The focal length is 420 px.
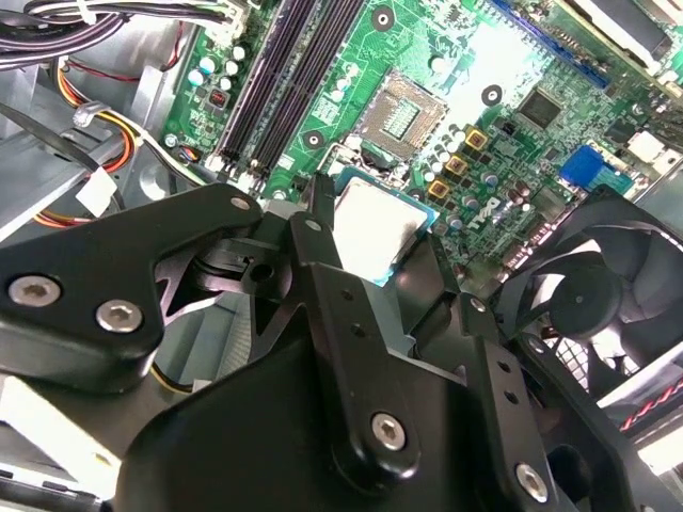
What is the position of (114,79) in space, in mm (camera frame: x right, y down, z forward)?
(-133, -102, 246)

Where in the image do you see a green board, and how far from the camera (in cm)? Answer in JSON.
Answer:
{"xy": [448, 64], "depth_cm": 23.1}

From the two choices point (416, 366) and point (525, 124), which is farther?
point (525, 124)

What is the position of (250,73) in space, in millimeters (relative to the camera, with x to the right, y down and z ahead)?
(-48, -96, 224)

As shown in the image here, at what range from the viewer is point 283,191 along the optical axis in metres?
0.271

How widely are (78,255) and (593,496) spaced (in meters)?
0.110

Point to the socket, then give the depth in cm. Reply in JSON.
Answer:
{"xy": [400, 110], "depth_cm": 24.2}

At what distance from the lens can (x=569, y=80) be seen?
0.235 metres

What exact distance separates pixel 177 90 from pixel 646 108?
0.858ft

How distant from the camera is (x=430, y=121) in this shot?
245mm

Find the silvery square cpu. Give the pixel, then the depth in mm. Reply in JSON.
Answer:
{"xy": [379, 226], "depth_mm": 152}

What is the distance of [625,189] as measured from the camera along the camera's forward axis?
0.237 metres

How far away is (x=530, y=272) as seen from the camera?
23.9cm

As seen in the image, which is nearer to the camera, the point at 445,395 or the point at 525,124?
the point at 445,395

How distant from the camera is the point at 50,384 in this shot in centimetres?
6.2

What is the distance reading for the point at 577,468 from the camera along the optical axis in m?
0.092

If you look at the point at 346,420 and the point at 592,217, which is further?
the point at 592,217

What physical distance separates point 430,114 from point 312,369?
0.666 ft

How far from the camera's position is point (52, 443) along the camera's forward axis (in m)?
0.064

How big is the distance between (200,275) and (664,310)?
17.9 centimetres
